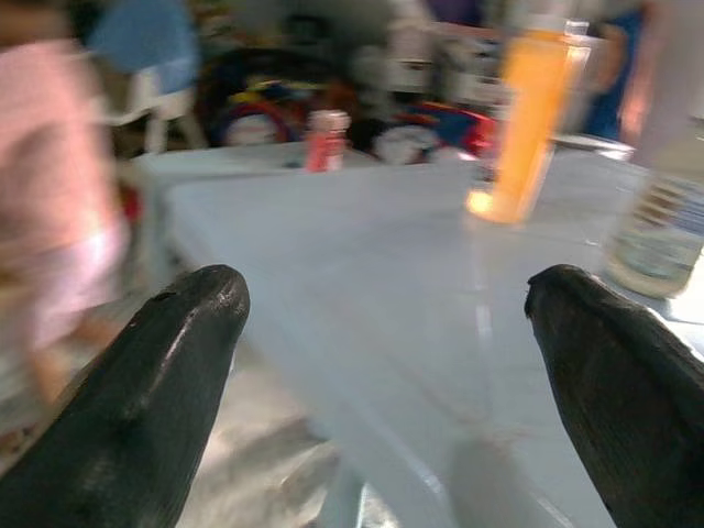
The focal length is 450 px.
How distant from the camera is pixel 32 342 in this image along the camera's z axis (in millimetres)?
875

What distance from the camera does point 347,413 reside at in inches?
8.67

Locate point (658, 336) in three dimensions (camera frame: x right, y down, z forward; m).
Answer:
(0.048, 0.012, 0.070)

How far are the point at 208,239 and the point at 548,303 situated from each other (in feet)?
0.949

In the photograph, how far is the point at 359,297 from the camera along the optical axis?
0.985 feet

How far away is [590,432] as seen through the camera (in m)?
0.079

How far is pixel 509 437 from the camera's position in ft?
0.703

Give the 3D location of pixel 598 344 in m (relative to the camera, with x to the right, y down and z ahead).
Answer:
(0.043, 0.015, 0.077)

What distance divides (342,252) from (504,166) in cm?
17.9

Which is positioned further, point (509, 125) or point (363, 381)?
point (509, 125)

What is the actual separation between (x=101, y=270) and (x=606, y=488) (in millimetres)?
965

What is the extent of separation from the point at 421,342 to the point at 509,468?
88mm

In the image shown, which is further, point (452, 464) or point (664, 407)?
point (452, 464)

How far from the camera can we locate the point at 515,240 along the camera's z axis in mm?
420

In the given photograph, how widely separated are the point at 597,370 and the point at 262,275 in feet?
0.820

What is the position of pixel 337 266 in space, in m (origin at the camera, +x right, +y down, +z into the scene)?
(-0.011, 0.005, 0.325)

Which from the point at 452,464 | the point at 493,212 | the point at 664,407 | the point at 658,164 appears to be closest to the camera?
the point at 664,407

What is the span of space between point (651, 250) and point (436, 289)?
0.501ft

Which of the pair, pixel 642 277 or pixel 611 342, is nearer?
pixel 611 342

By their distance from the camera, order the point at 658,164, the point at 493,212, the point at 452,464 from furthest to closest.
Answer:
1. the point at 493,212
2. the point at 658,164
3. the point at 452,464

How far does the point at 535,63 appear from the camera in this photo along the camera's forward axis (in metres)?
0.359

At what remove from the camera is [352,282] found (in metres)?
0.311

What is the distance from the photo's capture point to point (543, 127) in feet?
1.260
